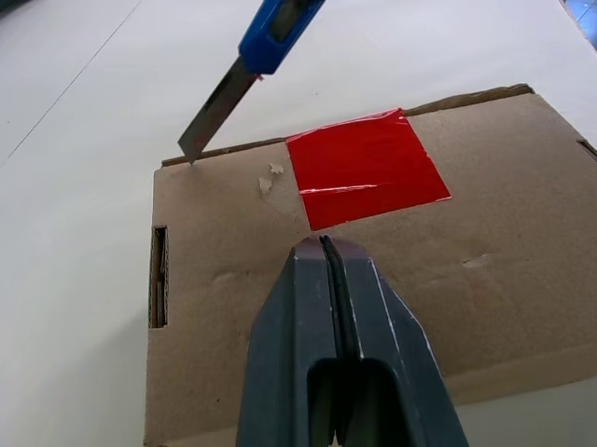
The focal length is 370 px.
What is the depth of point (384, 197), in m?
0.116
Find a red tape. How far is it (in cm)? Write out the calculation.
Position in the image: (366, 168)
Edge pixels: (298, 184), (426, 152)
Apparent size = √((426 − 298)² + (184 − 152)²) = 132 px
True size ≈ 4.5 cm
Depth = focal length × true size / apparent size = 370 × 4.5 / 132 = 12.6 cm
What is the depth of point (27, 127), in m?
0.284
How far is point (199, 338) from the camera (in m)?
0.094
